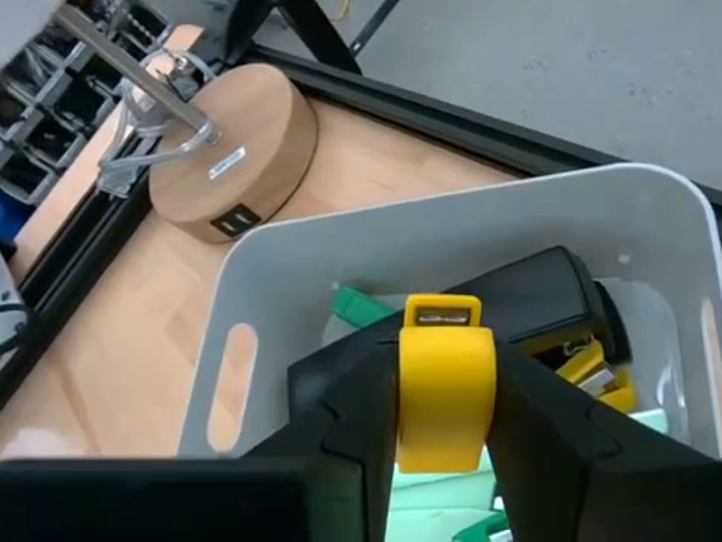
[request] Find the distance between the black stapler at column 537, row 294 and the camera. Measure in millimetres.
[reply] The estimated depth of the black stapler at column 537, row 294 from the camera is 169 mm.
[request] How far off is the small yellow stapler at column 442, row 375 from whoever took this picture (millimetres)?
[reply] Along the camera's viewing axis, the small yellow stapler at column 442, row 375 is 88 mm out.
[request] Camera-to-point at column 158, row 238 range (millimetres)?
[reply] The point at column 158, row 238 is at a depth of 412 mm.
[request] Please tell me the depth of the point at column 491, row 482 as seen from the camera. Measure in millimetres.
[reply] In camera coordinates, the point at column 491, row 482 has a depth of 182 mm.
